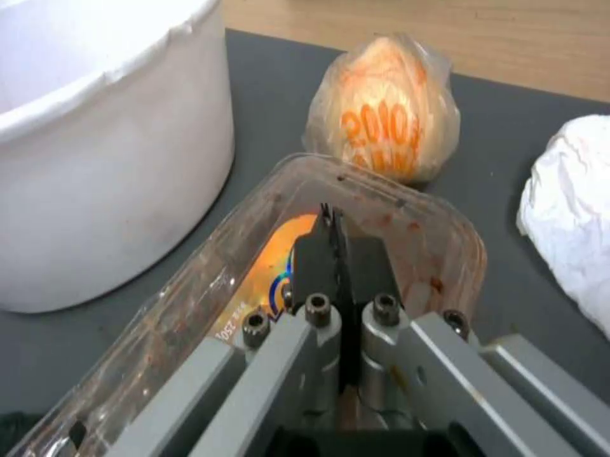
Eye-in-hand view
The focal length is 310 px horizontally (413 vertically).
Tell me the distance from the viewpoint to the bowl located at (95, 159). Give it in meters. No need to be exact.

0.13 m.

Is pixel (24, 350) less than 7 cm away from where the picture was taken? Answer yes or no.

No.

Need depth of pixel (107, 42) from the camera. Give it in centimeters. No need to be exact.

28 cm.

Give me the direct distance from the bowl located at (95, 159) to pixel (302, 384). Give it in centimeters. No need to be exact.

12 cm.

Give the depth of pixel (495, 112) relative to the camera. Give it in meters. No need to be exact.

0.23 m.

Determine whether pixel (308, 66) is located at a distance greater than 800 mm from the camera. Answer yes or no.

No.

